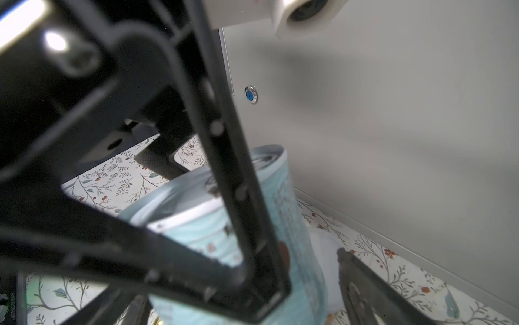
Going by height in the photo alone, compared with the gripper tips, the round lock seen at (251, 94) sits higher.
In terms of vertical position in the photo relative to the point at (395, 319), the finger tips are further up.
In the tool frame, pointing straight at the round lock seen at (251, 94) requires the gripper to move up.
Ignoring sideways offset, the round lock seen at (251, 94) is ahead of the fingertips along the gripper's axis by 0.242 meters.
